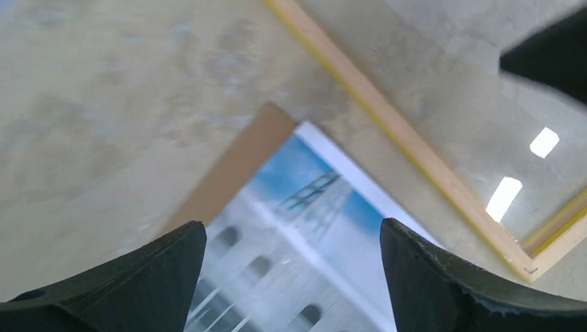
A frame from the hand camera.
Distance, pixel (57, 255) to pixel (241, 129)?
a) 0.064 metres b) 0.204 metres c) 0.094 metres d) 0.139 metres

b

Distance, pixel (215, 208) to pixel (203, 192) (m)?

0.018 metres

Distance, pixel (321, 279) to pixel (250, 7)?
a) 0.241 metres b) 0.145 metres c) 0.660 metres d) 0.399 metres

a

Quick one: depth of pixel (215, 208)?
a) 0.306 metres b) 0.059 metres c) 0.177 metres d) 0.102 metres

a

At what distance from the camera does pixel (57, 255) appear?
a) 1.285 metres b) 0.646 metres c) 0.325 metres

c

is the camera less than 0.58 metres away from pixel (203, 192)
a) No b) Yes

b

